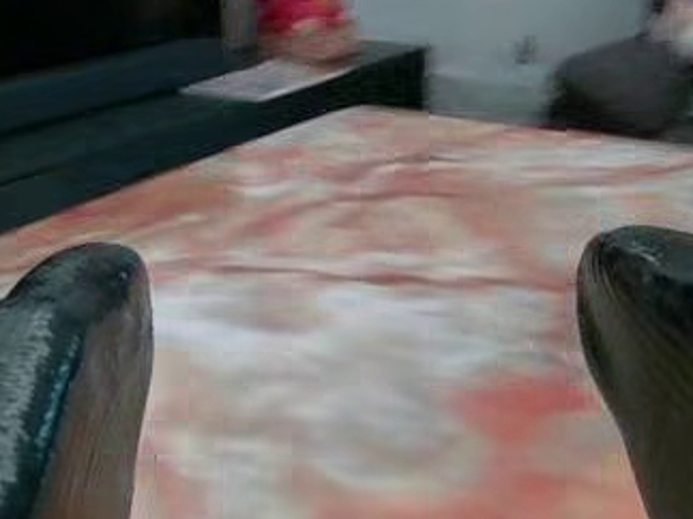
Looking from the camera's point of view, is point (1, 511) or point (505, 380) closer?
point (1, 511)

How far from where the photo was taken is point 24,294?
0.077 metres

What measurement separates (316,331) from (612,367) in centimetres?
30.0

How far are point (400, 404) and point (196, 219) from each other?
0.811ft

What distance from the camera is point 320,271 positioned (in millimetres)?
457

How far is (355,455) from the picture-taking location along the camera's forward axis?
0.303 m

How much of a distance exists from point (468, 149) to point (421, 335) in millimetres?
311

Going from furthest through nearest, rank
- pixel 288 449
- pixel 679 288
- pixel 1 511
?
pixel 288 449, pixel 679 288, pixel 1 511

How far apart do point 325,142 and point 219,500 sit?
46.2 centimetres

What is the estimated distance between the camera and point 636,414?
8.9cm

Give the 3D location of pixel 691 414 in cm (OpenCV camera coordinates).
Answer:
(2.9, 1.3, 7.6)

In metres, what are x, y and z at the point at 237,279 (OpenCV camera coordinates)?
(-0.057, 0.011, 0.449)

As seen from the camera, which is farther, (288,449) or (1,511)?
(288,449)

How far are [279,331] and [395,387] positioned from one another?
7.0 cm

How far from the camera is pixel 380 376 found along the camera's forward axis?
353 millimetres

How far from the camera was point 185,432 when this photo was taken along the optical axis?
0.316 meters

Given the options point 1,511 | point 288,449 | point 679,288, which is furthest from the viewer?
point 288,449

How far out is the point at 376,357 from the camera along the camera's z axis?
36.9cm

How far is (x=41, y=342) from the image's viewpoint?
68 mm

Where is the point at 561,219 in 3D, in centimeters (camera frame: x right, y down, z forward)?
(12.3, -2.2, 52.0)

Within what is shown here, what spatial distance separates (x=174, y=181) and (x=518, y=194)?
23.7 cm

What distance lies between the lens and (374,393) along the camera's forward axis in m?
0.341
